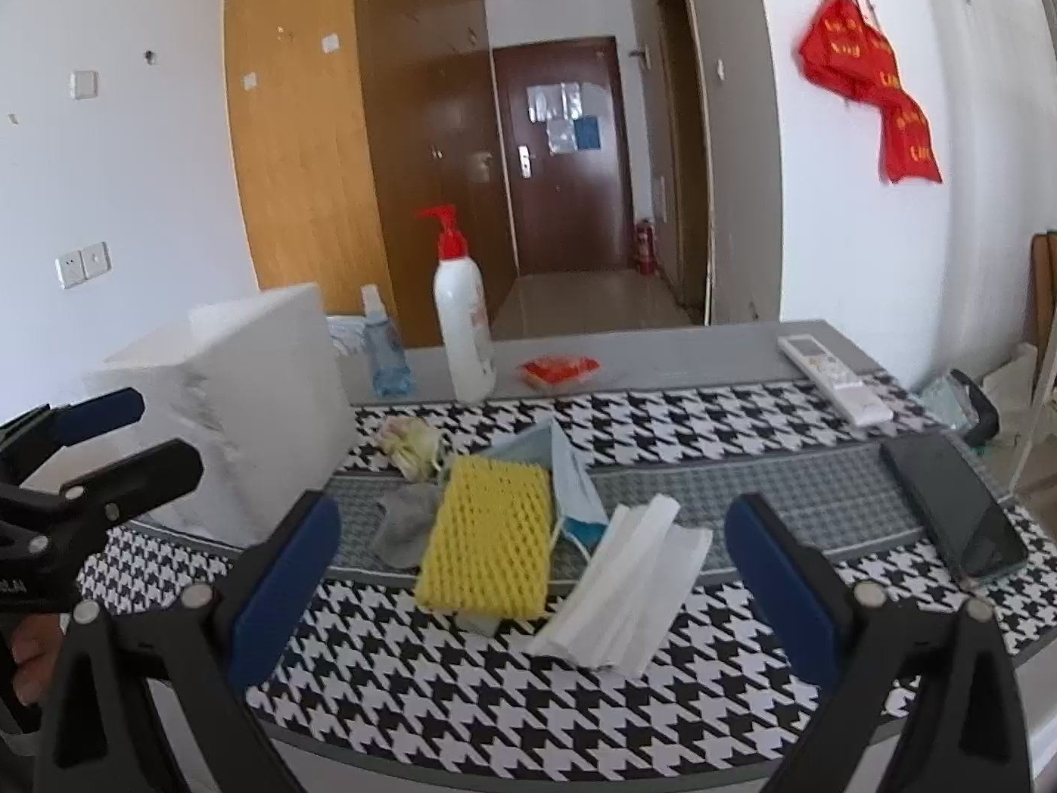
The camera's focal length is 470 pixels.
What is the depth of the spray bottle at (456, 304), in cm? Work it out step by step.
True size ~ 4.9 cm
Opposite edges: (436, 308), (484, 299)
Size in the image = sqrt((484 - 436)**2 + (308 - 299)**2) = 49 px
Depth = focal length * true size / size in the image = 470 * 4.9 / 49 = 47.0 cm
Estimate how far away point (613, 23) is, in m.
3.02
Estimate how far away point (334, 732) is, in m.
0.16
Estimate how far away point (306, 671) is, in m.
0.20
